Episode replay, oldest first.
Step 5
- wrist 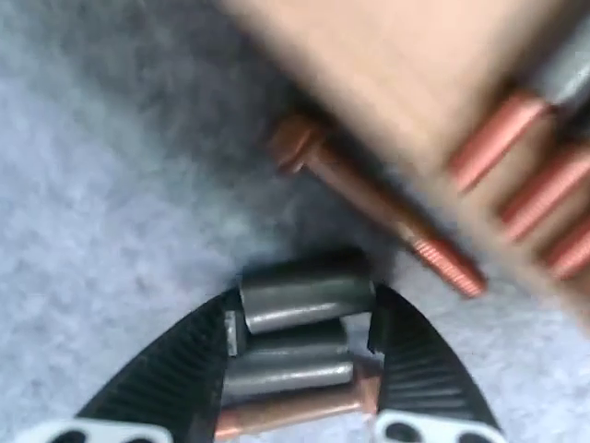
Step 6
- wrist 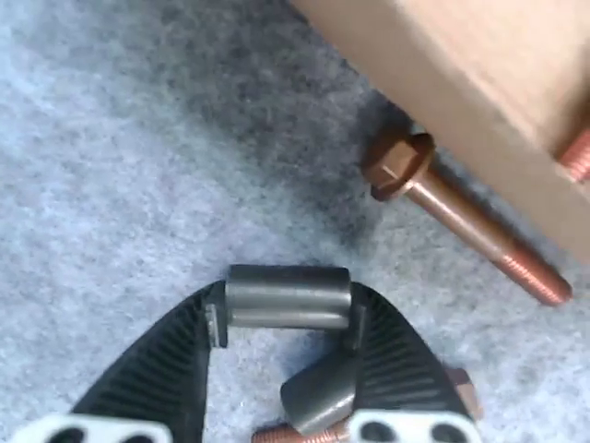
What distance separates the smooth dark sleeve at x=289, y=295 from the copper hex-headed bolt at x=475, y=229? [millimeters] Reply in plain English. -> Just about 55 mm.
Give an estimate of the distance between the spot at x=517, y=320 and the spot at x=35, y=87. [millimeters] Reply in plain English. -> Around 156 mm, point to point.
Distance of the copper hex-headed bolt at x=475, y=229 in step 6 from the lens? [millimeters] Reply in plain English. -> Approximately 116 mm.
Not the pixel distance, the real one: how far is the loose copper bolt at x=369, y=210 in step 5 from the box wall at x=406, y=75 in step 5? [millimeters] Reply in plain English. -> Best guess: 34 mm.
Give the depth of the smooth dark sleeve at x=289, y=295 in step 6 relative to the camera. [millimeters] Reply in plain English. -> Somewhere near 113 mm.
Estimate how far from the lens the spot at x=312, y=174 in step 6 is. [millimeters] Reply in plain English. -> The camera is 120 mm from the spot at x=312, y=174 in step 6.
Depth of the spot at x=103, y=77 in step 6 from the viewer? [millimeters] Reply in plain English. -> That's 112 mm.
